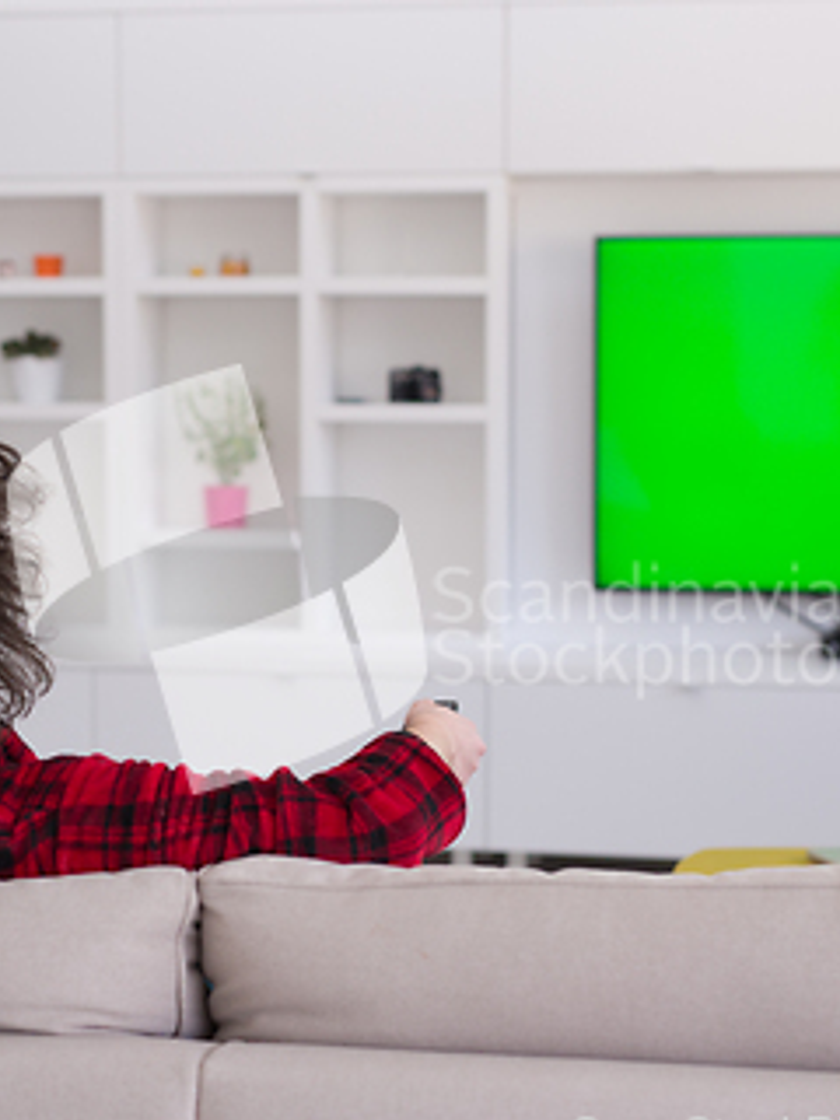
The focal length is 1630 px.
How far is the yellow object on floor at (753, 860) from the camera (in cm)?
241.2
